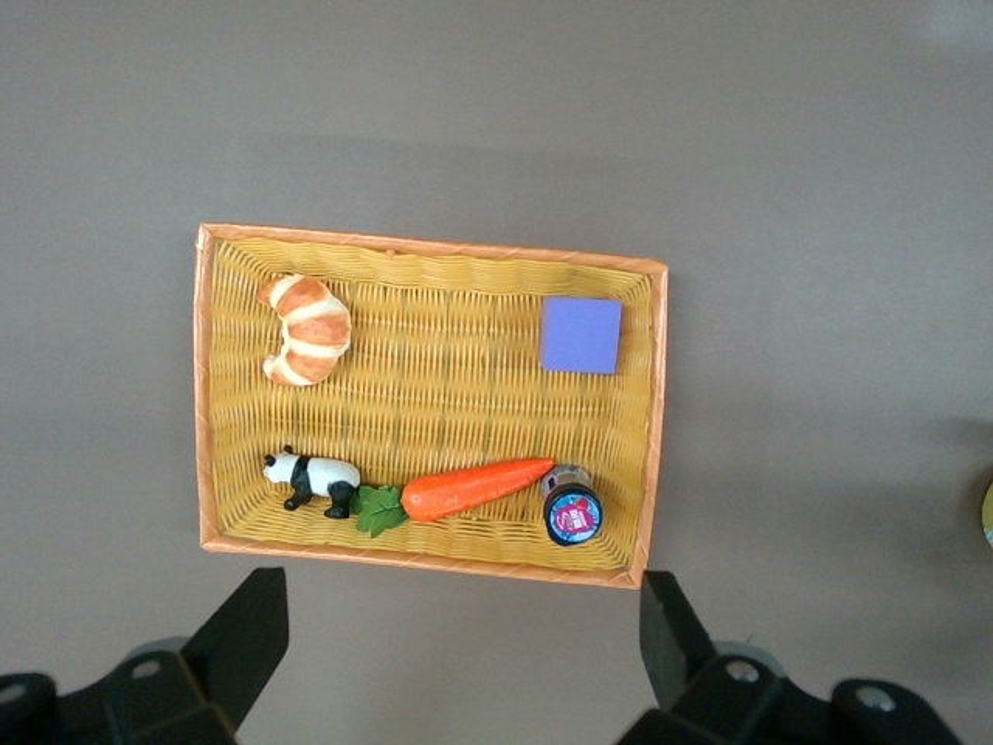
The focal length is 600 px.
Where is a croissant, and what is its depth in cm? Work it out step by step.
Position in the image: (315, 318)
Opposite edges: (302, 276), (309, 384)
Apparent span = sqrt((309 - 302)**2 + (384 - 276)**2) = 108 px
Physical span ~ 9.5 cm
Depth = focal length * physical span / apparent span = 600 * 9.5 / 108 = 52.8 cm
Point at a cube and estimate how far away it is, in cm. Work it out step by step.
Position in the image: (581, 326)
Opposite edges: (541, 332), (617, 337)
Apparent span = sqrt((617 - 541)**2 + (337 - 332)**2) = 76 px
Physical span ~ 6.3 cm
Depth = focal length * physical span / apparent span = 600 * 6.3 / 76 = 49.7 cm
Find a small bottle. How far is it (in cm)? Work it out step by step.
Position in the image: (574, 512)
Opposite edges: (543, 511), (597, 497)
Apparent span = sqrt((597 - 543)**2 + (511 - 497)**2) = 56 px
Physical span ~ 4.6 cm
Depth = focal length * physical span / apparent span = 600 * 4.6 / 56 = 49.3 cm
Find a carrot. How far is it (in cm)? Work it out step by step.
Position in the image: (436, 495)
Opposite edges: (402, 504), (551, 467)
Apparent span = sqrt((551 - 402)**2 + (504 - 467)**2) = 154 px
Physical span ~ 13.9 cm
Depth = focal length * physical span / apparent span = 600 * 13.9 / 154 = 54.2 cm
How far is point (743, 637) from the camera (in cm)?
59.9
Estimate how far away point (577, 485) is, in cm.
50.1
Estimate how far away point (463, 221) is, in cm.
55.8
